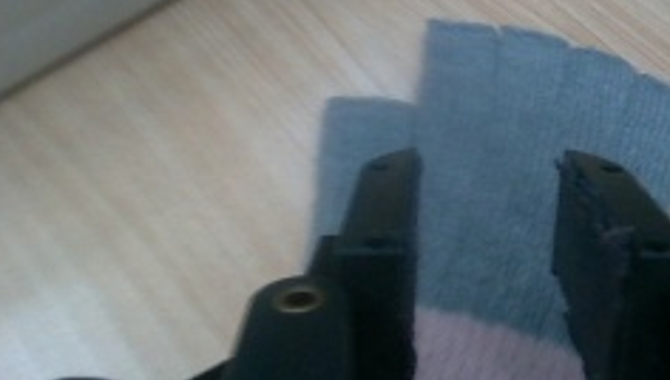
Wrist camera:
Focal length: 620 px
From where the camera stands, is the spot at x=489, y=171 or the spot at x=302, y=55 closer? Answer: the spot at x=489, y=171
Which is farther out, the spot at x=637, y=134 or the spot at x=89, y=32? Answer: the spot at x=89, y=32
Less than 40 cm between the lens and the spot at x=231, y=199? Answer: yes
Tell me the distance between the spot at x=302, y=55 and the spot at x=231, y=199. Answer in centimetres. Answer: approx. 5.8 cm
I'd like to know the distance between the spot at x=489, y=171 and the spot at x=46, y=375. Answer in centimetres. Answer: approx. 13.0 cm
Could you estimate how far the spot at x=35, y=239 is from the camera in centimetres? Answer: approx. 19.1 cm
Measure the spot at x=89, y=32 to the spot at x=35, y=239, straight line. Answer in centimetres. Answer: approx. 7.1 cm
